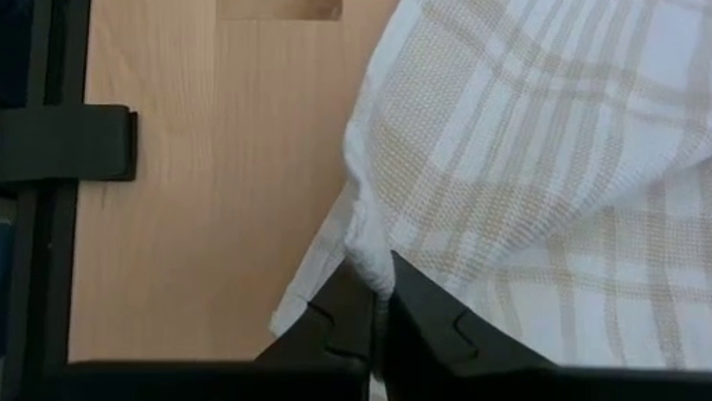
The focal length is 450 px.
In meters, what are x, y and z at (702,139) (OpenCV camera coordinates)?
(0.120, -0.021, 0.160)

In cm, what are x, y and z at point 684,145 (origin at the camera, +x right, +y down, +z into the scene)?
(11.3, -1.9, 15.9)

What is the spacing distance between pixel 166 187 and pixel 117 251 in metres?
0.027

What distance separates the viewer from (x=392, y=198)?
0.486 ft

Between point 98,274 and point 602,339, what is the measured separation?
0.172m

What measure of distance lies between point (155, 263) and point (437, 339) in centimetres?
11.8

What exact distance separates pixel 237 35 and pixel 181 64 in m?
0.023

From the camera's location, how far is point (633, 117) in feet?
0.531

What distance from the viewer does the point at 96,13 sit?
6.17 inches

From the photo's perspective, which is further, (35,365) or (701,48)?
(701,48)

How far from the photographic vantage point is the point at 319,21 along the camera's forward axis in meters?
0.166

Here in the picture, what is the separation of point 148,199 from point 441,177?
10.1cm

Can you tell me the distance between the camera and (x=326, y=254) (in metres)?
0.150

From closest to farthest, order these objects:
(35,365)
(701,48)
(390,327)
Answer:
(390,327) → (35,365) → (701,48)

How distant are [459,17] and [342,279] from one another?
0.118 meters

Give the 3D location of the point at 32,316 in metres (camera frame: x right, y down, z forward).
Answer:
(-0.108, 0.039, 0.144)

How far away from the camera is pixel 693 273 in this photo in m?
0.165

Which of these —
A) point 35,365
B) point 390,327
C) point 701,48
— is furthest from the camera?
point 701,48

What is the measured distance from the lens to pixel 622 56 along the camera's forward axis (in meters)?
0.170

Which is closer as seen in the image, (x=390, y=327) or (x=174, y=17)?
(x=390, y=327)

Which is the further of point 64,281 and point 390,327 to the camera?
point 64,281

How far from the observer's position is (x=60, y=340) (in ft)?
0.476

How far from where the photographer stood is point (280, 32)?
0.164m
